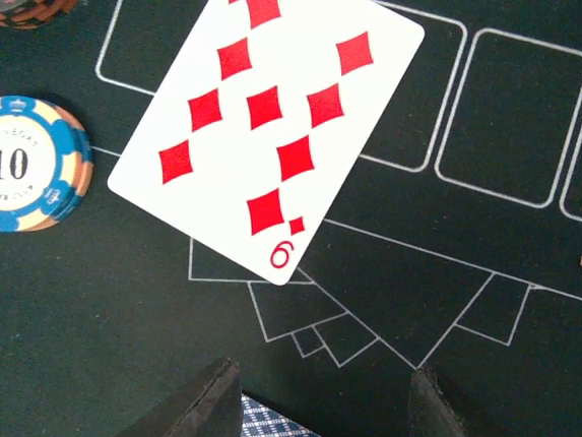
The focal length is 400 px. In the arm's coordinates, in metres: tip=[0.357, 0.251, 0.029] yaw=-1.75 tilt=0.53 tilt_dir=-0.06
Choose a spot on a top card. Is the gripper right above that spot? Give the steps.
Top card: pixel (251, 134)
Where the gripper would land: (334, 369)
Gap right in the image: about -0.024 m
Gap up in the image: about 0.067 m
Image right, in the arm's axes = (cos(yaw), sin(yaw)) = (cos(-1.75), sin(-1.75)) = (-0.178, -0.984)
Image up, in the arm's axes = (-sin(yaw), cos(yaw)) = (0.984, -0.178)
Move = gap right * image right + gap up * image up = -0.024 * (-0.178, -0.984) + 0.067 * (0.984, -0.178) = (0.070, 0.012) m
Goal = tip + move = (0.357, 0.251) + (0.070, 0.012) = (0.427, 0.263) m
Distance to move = sqrt(0.070^2 + 0.012^2) = 0.071 m
Lined up (within 0.02 m)? 0.071 >= 0.02, so no
